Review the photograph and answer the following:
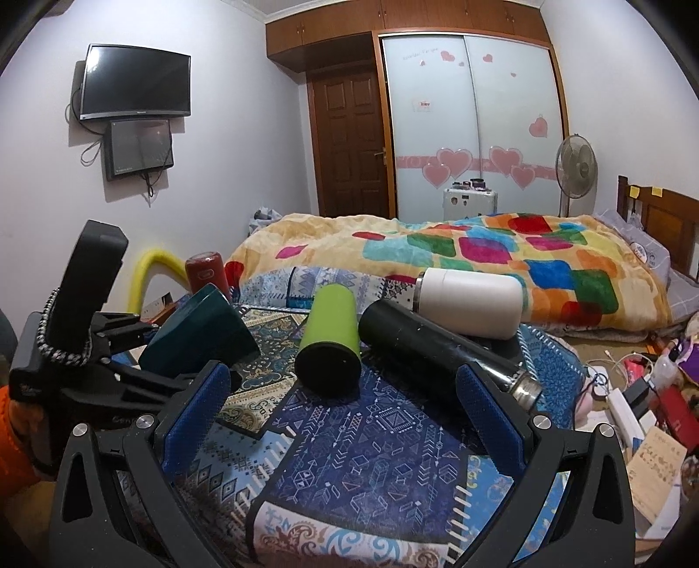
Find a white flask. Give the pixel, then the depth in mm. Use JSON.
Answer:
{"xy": [470, 302], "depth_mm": 292}

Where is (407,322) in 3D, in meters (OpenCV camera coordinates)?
(0.066, 0.033, 0.265)

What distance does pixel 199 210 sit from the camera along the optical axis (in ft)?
4.742

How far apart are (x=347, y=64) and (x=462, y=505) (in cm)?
320.2

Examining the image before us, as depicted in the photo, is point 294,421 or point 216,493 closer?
point 216,493

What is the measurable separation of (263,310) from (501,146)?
2086 millimetres

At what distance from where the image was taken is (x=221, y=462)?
0.596ft

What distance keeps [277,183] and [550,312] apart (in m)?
2.288

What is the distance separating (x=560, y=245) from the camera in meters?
0.669

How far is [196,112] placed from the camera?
1.245 metres

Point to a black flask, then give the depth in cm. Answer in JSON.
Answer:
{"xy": [437, 350], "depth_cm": 22.5}

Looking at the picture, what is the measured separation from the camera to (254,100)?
1743 mm

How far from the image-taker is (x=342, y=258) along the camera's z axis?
25.82 inches

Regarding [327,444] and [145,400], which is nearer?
[145,400]

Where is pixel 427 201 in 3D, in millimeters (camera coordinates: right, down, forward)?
(675, -697, 1991)

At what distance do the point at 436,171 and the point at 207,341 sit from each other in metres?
2.113

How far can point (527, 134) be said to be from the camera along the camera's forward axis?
4.759 ft

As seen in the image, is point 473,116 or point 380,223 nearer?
point 380,223

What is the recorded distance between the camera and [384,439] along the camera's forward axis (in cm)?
20.3

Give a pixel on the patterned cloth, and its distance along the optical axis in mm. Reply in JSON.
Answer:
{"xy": [371, 437], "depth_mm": 206}

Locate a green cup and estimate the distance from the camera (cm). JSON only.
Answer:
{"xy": [330, 345], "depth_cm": 23.9}
